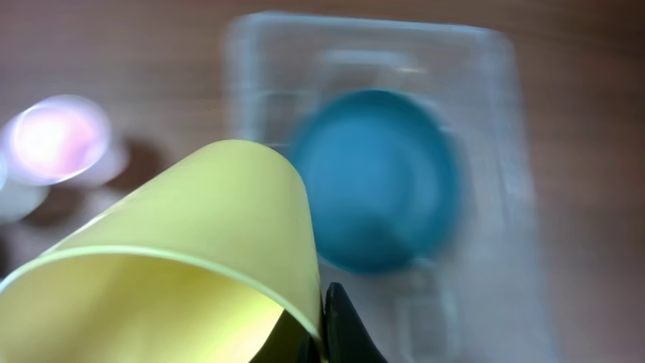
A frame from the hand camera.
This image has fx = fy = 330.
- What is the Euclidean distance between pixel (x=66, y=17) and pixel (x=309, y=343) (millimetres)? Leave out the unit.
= 502
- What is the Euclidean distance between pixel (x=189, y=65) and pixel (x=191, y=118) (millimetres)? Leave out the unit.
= 70
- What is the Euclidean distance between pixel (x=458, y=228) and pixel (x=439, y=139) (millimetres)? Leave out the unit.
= 134
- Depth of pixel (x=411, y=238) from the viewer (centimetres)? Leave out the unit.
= 38.1
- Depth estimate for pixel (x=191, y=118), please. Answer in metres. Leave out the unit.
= 0.397
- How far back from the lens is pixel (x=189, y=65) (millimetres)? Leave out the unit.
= 407
